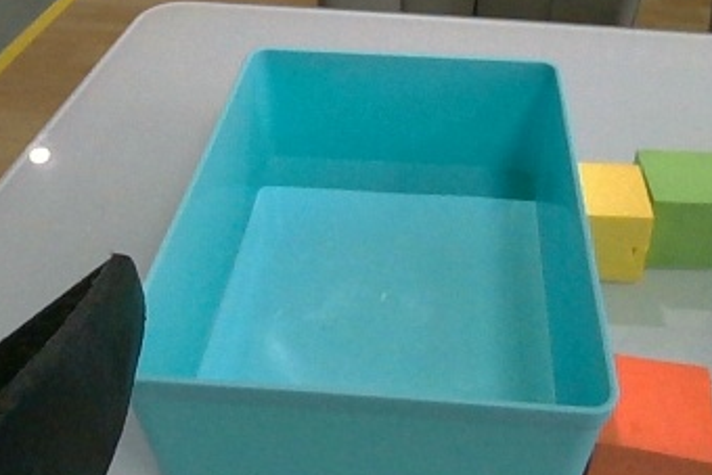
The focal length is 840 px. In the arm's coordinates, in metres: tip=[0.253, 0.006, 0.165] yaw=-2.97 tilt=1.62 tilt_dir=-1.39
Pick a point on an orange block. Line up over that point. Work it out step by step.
Orange block: pixel (656, 459)
Where the gripper would land: below the picture
Offset right in the picture ≈ 0.129 m
Offset up in the picture ≈ 0.206 m
Picture right, in the arm's axes = (cos(yaw), sin(yaw)) = (cos(-2.97), sin(-2.97)) = (-0.985, -0.171)
Picture up, in the arm's axes = (-sin(yaw), cos(yaw)) = (0.171, -0.985)
Move = offset right × picture right + offset up × picture up = 0.129 × (-0.985, -0.171) + 0.206 × (0.171, -0.985) = (-0.092, -0.225) m
Goal = tip + move = (0.253, 0.006) + (-0.092, -0.225) = (0.161, -0.219) m
Length of the move = √((-0.092)² + (-0.225)²) = 0.243 m
Lined up to begin with (within 0.02 m)? 0.243 ≥ 0.02, so no
